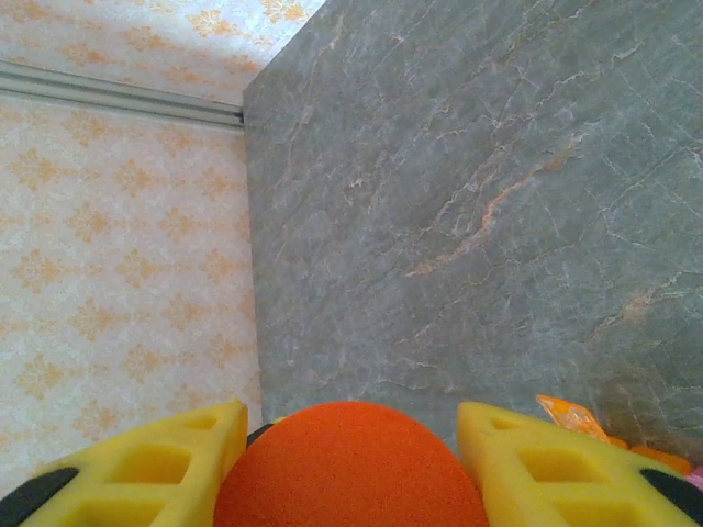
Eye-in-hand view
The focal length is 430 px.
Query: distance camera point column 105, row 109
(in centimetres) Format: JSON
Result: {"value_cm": 64.6}
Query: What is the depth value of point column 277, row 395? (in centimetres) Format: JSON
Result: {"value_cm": 61.7}
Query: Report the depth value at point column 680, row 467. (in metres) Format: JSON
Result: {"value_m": 0.215}
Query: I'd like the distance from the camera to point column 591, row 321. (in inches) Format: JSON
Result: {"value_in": 10.1}
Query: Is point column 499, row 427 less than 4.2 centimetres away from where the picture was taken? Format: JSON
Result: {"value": false}
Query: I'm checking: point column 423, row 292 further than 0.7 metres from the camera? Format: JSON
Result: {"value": false}
